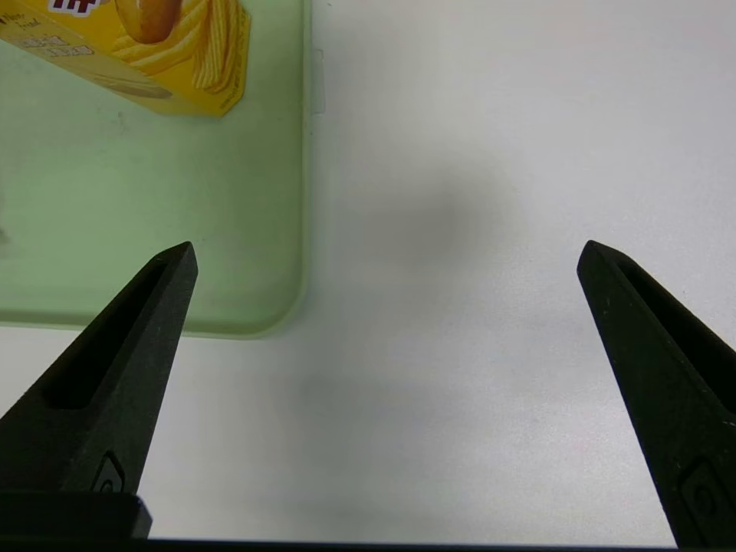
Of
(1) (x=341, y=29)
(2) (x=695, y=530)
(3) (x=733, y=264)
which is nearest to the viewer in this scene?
(2) (x=695, y=530)

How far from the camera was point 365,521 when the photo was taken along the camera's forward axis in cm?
25.1

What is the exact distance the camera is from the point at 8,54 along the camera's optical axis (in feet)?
0.885

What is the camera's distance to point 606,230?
0.227 metres

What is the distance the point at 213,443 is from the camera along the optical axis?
26.3 cm

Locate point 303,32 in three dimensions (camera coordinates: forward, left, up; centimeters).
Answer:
(24.3, 3.2, 12.0)

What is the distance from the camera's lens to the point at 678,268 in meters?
0.223

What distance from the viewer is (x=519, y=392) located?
0.774 ft

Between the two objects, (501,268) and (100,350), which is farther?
(501,268)

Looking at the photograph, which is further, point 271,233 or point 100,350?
point 271,233

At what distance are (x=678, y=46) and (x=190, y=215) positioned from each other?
0.785 feet

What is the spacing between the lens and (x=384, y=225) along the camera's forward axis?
24.3cm

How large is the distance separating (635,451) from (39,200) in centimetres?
33.3

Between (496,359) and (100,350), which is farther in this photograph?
(496,359)

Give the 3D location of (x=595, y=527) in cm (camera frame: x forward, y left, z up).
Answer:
(23.3, -10.5, -11.6)

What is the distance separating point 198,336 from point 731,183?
0.257 meters

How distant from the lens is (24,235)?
0.901ft

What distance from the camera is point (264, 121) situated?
248 mm

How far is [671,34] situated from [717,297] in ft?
0.379

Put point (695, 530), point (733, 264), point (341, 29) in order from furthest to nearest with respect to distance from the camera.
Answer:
1. point (341, 29)
2. point (733, 264)
3. point (695, 530)

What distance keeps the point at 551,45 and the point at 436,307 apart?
0.130 m

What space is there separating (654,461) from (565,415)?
15.3 centimetres

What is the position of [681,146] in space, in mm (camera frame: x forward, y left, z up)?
(221, -135, 56)
